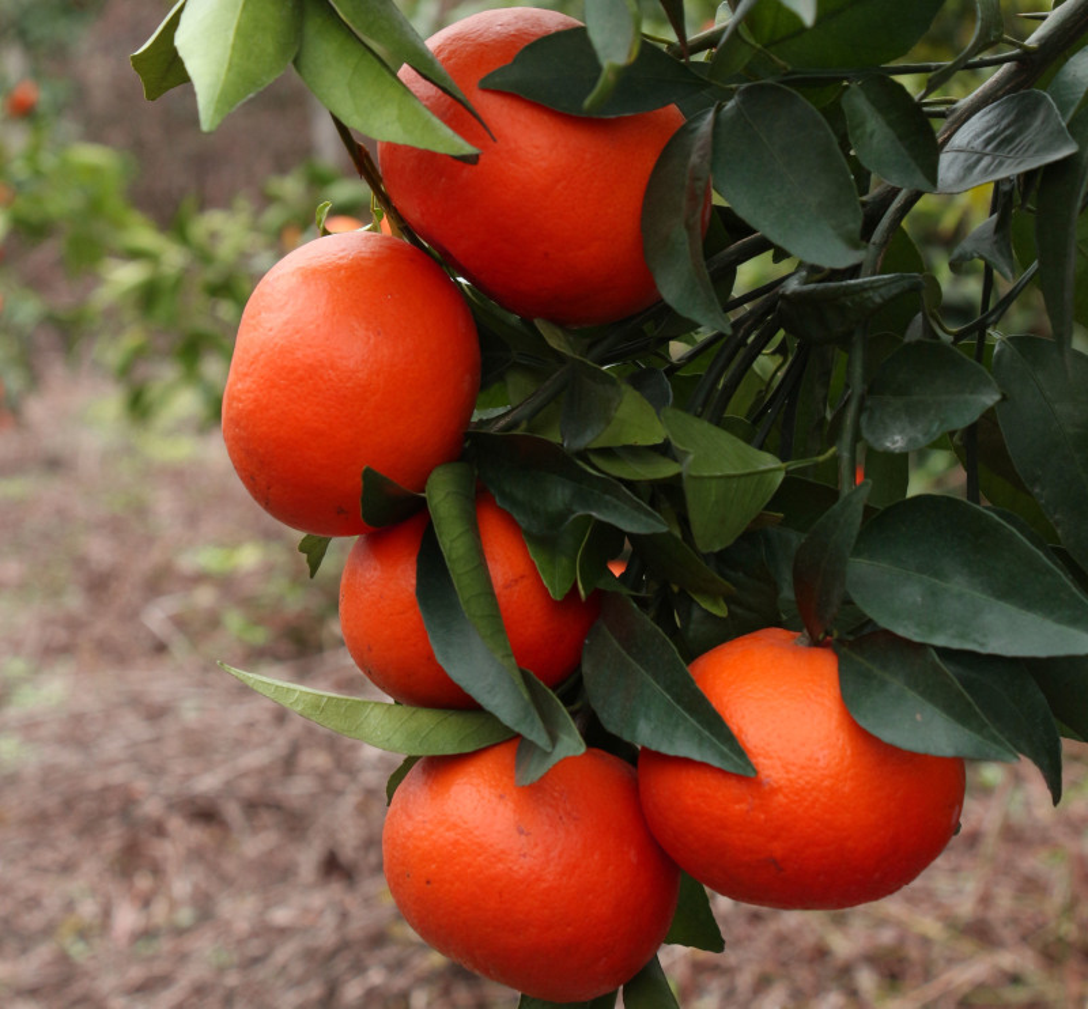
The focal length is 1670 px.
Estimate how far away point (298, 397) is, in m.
0.367
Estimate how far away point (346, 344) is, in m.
0.367
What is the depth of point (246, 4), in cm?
33.7
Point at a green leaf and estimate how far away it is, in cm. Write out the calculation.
Position in the image: (382, 720)
Opposite edges: (222, 668), (510, 736)
Span in pixels = √((510 − 222)² + (736 − 668)²) = 296 px
Actual span ≈ 6.8 cm
Distance from the camera = focal length × actual span / span in pixels = 1670 × 6.8 / 296 = 38.4 cm
